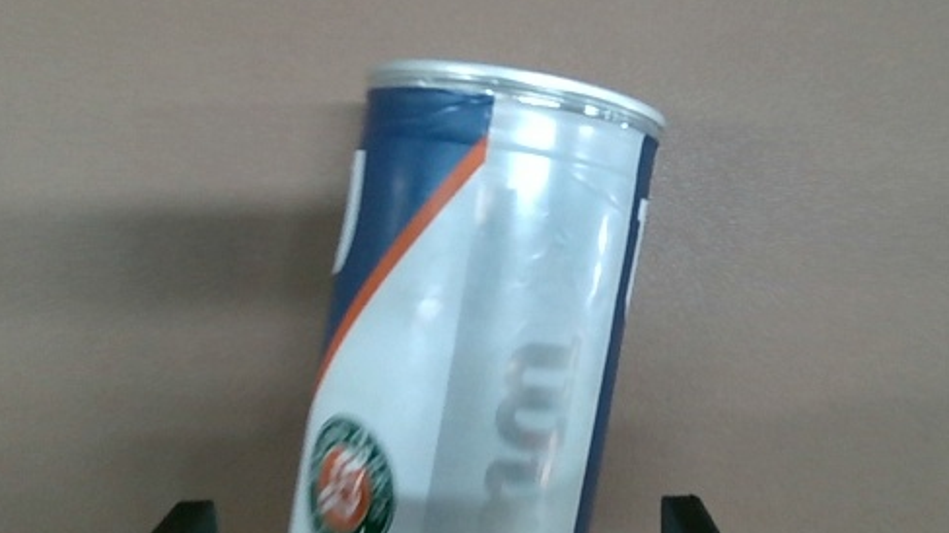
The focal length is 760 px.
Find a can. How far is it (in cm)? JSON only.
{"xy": [500, 177], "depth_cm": 14.5}
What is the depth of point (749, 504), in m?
0.230
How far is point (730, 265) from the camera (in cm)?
22.9
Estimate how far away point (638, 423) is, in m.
0.228
